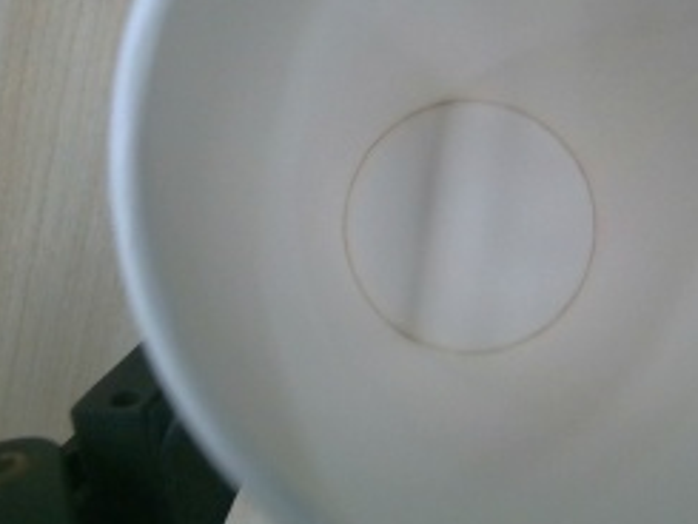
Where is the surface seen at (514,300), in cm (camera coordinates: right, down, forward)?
(3.8, 0.9, 14.0)

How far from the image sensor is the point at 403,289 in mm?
135

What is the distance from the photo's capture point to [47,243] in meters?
0.15

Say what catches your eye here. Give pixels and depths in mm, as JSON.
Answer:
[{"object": "cup", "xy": [471, 232], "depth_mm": 140}]

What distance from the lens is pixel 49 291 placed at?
148 millimetres

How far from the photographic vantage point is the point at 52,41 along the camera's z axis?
15.0 cm

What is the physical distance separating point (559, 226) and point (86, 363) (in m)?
0.11

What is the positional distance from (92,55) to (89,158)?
0.02 m

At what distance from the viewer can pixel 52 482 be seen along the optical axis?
0.07 metres

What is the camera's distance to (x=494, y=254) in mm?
140

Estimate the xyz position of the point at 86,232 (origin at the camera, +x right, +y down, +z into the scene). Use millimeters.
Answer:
(-57, -7, 148)

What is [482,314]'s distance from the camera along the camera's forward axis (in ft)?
0.46

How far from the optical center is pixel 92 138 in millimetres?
148

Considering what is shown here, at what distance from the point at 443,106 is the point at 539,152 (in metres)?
0.03

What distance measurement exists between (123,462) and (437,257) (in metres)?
0.08
